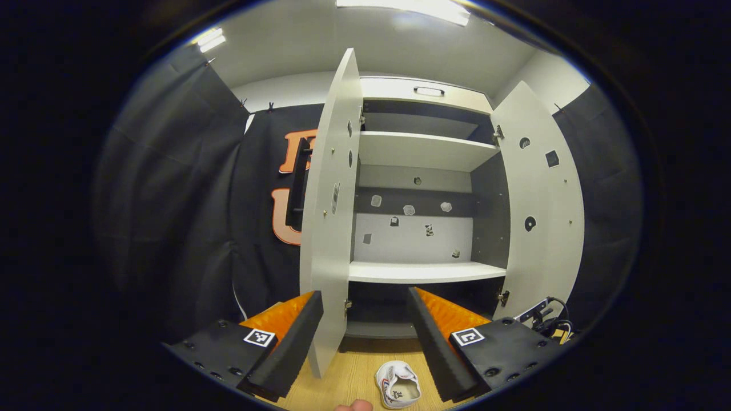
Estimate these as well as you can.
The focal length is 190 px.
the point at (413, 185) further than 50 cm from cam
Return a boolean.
true
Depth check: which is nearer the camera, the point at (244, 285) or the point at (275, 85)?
the point at (244, 285)
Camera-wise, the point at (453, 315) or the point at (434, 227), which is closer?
the point at (453, 315)
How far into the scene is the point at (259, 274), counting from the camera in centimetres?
around 85.7 cm
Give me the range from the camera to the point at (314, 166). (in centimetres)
around 21.5 cm
